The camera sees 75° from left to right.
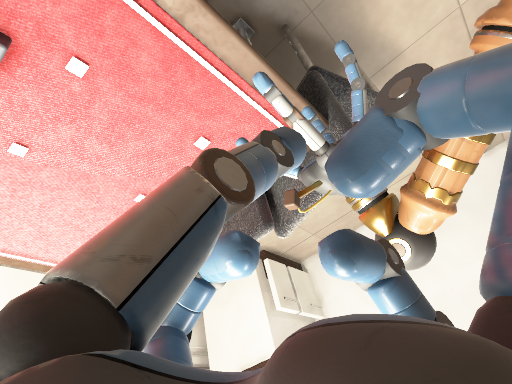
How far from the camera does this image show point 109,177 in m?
0.998

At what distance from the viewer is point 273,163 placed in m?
0.129

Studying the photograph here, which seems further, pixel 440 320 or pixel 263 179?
pixel 440 320

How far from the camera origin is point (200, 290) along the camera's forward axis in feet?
0.527

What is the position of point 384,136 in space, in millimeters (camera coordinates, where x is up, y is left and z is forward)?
(17, -39, 101)

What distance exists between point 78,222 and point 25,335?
121.2 centimetres

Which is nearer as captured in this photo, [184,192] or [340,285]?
[184,192]

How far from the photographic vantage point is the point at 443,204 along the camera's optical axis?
421mm

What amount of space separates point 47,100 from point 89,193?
0.335 metres

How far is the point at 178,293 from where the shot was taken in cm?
7.3

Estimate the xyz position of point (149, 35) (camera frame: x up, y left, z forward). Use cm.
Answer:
(33.8, 23.0, 71.7)

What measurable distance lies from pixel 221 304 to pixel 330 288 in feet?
3.350

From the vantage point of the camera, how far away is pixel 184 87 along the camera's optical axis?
82.8cm

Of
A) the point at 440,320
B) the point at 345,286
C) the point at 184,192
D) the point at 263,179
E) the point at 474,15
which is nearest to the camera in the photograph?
the point at 184,192

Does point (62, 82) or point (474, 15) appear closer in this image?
point (62, 82)

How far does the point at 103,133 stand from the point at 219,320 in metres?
2.381

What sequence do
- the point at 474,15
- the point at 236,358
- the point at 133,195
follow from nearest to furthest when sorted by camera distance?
the point at 133,195 → the point at 474,15 → the point at 236,358

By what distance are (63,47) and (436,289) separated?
2.760 metres

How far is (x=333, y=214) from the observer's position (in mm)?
2865

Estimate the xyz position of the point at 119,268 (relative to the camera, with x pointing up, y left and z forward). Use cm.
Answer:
(-1.4, 2.5, 6.2)

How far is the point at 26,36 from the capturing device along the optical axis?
0.668 meters

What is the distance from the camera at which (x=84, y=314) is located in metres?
0.054

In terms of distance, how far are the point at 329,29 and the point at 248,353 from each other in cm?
228.3
